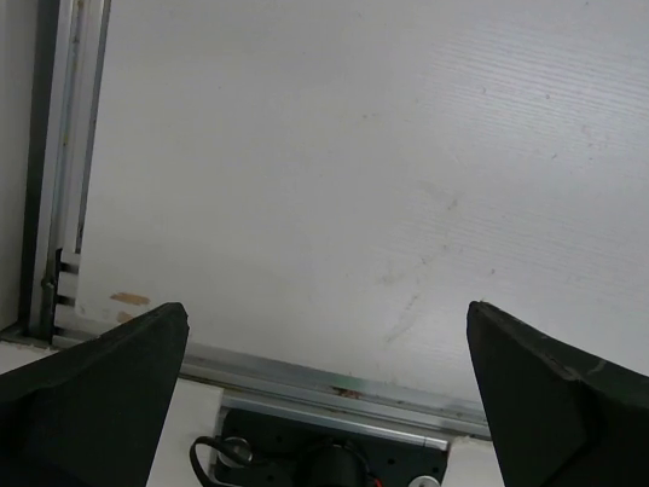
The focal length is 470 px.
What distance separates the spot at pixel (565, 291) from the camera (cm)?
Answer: 37.8 centimetres
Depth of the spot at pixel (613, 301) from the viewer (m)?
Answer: 0.378 metres
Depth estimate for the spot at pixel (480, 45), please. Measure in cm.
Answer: 34.6 centimetres
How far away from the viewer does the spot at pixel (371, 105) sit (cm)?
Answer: 35.7 centimetres
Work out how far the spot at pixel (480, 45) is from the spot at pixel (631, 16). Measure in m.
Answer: 0.111 metres
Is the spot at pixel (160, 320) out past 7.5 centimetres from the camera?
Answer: yes
